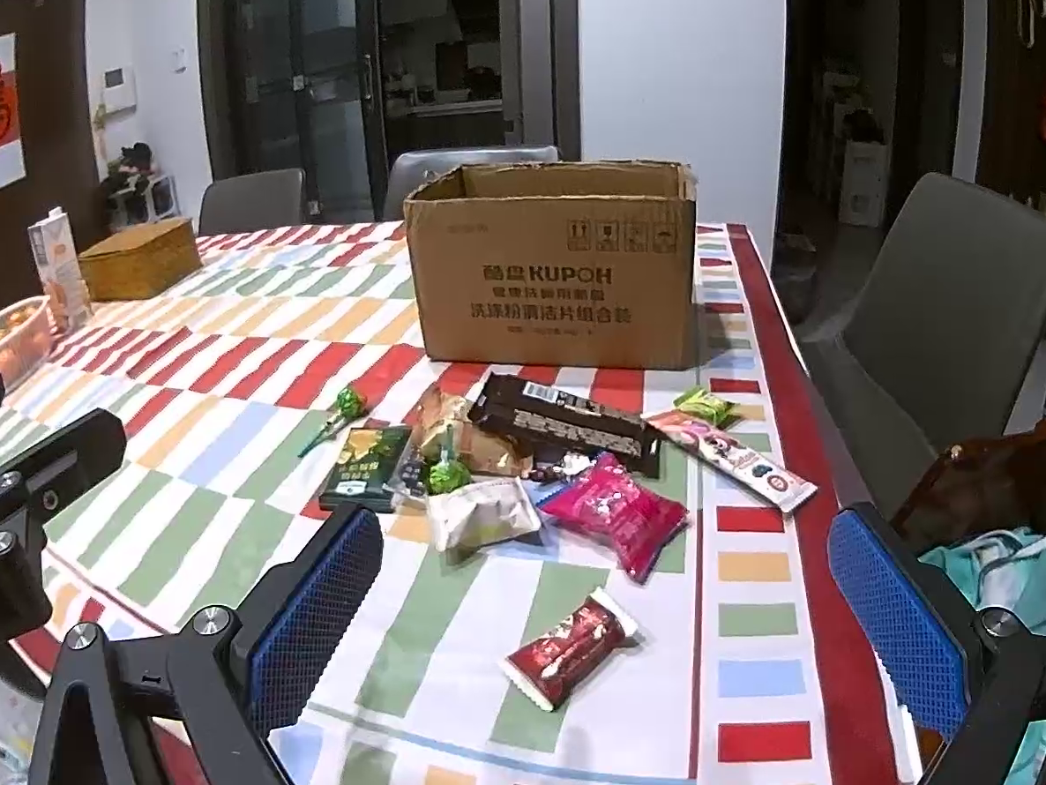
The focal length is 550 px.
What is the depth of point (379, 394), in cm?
43.4
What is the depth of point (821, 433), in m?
0.377
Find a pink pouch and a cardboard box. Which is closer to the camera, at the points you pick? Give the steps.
Pink pouch: at (605, 505), depth ≈ 28.7 cm
Cardboard box: at (565, 263), depth ≈ 41.7 cm
Comparison: 28.7 < 41.7
Closer: pink pouch
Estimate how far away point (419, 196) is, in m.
0.437
